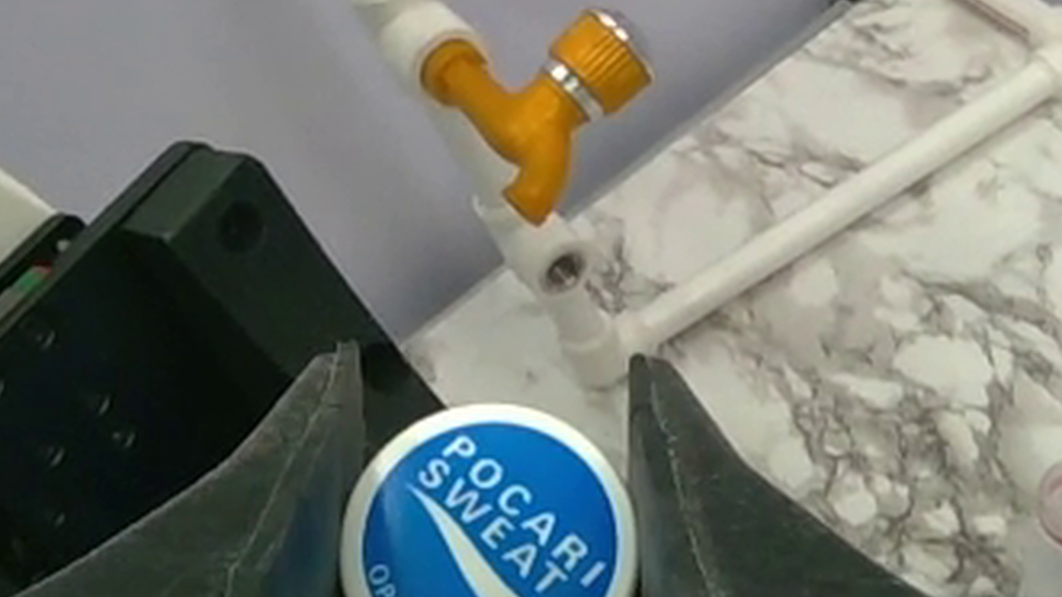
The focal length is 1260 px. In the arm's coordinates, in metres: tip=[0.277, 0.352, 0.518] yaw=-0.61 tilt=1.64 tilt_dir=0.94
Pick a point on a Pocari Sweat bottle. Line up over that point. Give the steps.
Pocari Sweat bottle: at (492, 527)
Going straight down, the gripper lands: below the picture
Offset right in the picture ≈ 0.004 m
Offset up in the picture ≈ -0.028 m (as if seen from straight overhead; perspective puts the point's pixel above the landing spot)
Picture right, in the arm's axes = (cos(yaw), sin(yaw)) = (cos(-0.61), sin(-0.61)) = (0.820, -0.573)
Picture up, in the arm's axes = (-sin(yaw), cos(yaw)) = (0.573, 0.820)
Move = offset right * picture right + offset up * picture up = 0.004 * (0.820, -0.573) + (-0.028) * (0.573, 0.820) = (-0.013, -0.025) m
New position = tip + move = (0.277, 0.352) + (-0.013, -0.025) = (0.264, 0.327) m
Length of the move = sqrt((-0.013)^2 + (-0.025)^2) = 0.028 m
Lined up to begin with (within 0.02 m)? 0.028 >= 0.02, so no
